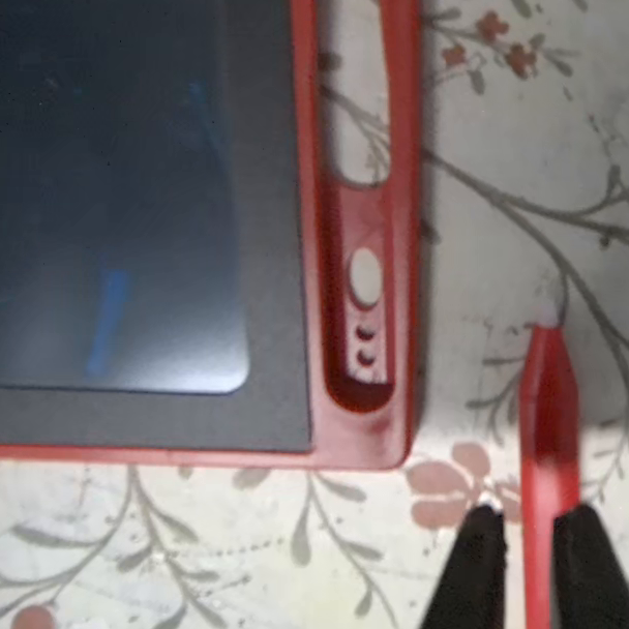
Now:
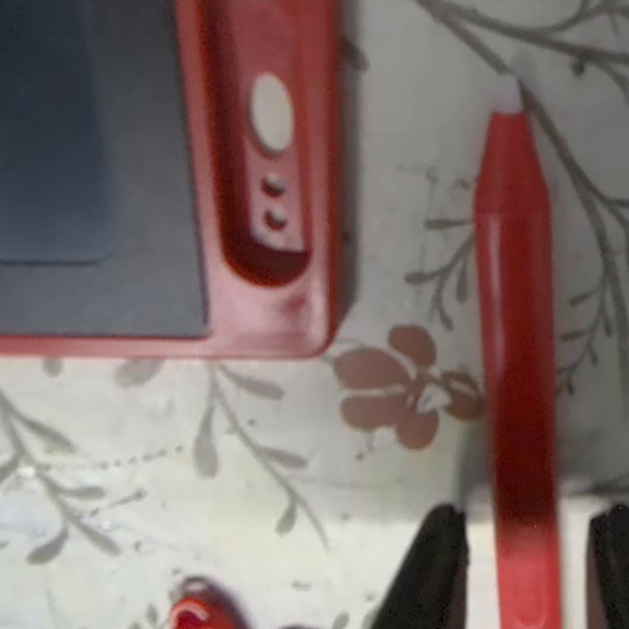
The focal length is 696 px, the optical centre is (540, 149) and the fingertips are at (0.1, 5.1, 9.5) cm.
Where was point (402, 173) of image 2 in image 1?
[465, 322]
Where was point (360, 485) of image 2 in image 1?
[425, 576]
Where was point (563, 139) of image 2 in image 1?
[593, 295]
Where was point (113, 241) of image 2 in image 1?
[241, 375]
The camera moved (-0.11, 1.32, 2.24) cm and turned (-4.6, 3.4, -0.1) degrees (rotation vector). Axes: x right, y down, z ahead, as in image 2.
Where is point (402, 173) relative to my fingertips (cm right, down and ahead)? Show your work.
Same point in image 1: (465, 322)
Lens distortion: small, but non-square pixels can throw off triangulation
Estimated depth ≈ 8.4 cm
Right of the camera = (x − centre x) × depth ÷ focal length = (402 − 540) × 8.4 ÷ 696 = -1.7 cm
Down from the camera = (y − centre y) × depth ÷ focal length = (173 − 149) × 8.4 ÷ 696 = 0.3 cm
Offset = (right, down, depth) − fingertips = (-1.7, 0.3, 8.4) − (0.1, 5.1, 9.5) = (-1.8, -4.8, -1.1) cm
Between the fingers? no
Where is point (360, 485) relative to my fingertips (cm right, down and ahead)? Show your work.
Same point in image 1: (425, 576)
Lens distortion: small
Without the rotation = (425, 576) rotated by (4.6, -3.4, 0.1) degrees = (387, 507)
Disparity in x = 387 − 360 = 27 px
Pixels from centre = 387 − 540 = -153 px
Depth = (focal length × move right − pixels from centre × move ahead) ÷ disparity = (696 × (-0.11) − (-153) × 2.24) ÷ 27 = (-76.56 − (-342.72)) ÷ 27 = 266.16 ÷ 27 = 9.9 cm
Right of the camera ≈ -2.5 cm
Down from the camera ≈ 4.4 cm
Offset = (right, down, depth) − fingertips = (-2.5, 4.4, 9.9) − (0.1, 5.1, 9.5) = (-2.6, -0.7, 0.4) cm
Between the fingers? maybe
